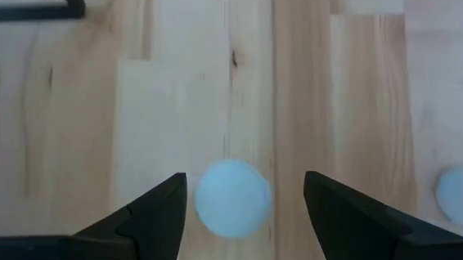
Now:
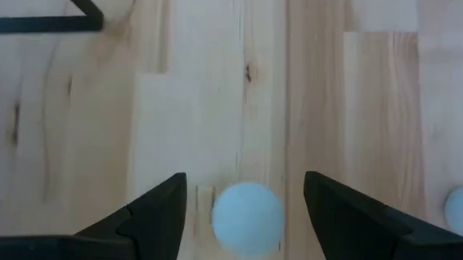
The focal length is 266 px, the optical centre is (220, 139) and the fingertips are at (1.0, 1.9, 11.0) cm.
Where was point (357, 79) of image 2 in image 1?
[344, 62]
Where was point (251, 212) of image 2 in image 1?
[236, 193]
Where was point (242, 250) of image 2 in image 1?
[228, 233]
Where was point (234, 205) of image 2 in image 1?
[219, 189]
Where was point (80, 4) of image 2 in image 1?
out of view
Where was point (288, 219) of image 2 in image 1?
[278, 208]
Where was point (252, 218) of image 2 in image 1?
[237, 199]
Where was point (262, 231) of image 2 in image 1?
[249, 213]
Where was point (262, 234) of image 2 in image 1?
[249, 215]
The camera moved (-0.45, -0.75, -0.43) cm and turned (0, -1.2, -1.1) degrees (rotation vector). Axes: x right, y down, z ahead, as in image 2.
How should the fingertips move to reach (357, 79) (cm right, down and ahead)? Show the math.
Match in image 1: (344, 62)
Lens distortion: small
Corrected for the turn = (344, 62) rotated by (0, 1.2, 1.1) degrees = (352, 64)
Shift in y = 64 - 79 = -15 px
Pixels from centre = 64 - 139 = -75 px
Depth = (focal length * move down - pixels from centre * move ahead) / shift = (266 * (-0.75) - (-75) * (-0.43)) / (-15) = (-199.5 - 32.25) / (-15) = -231.75 / (-15) = 15.4 cm
Right of the camera = (x - centre x) * depth / focal length = (357 - 220) * 15.4 / 266 = 7.9 cm
Down from the camera = (y - centre y) * depth / focal length = (79 - 139) * 15.4 / 266 = -3.5 cm
From the fingertips = (right, down, depth) - fingertips = (7.9, -3.5, 15.4) - (1.0, 1.9, 11.0) = (6.9, -5.4, 4.4) cm
Is that point where the fingertips would close? no
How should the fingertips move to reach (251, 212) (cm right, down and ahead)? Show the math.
Match in image 1: (236, 193)
Lens distortion: small
Corrected for the turn = (236, 193) rotated by (0, 1.2, 1.1) degrees = (241, 193)
Shift in y = 193 - 212 = -19 px
Pixels from centre = 193 - 139 = 54 px
Depth = (focal length * move down - pixels from centre * move ahead) / shift = (266 * (-0.75) - 54 * (-0.43)) / (-19) = (-199.5 - (-23.22)) / (-19) = -176.28 / (-19) = 9.3 cm
Right of the camera = (x - centre x) * depth / focal length = (251 - 220) * 9.3 / 266 = 1.1 cm
Down from the camera = (y - centre y) * depth / focal length = (212 - 139) * 9.3 / 266 = 2.6 cm
From the fingertips = (right, down, depth) - fingertips = (1.1, 2.6, 9.3) - (1.0, 1.9, 11.0) = (0.1, 0.7, -1.7) cm
Is that point where the fingertips would close? yes
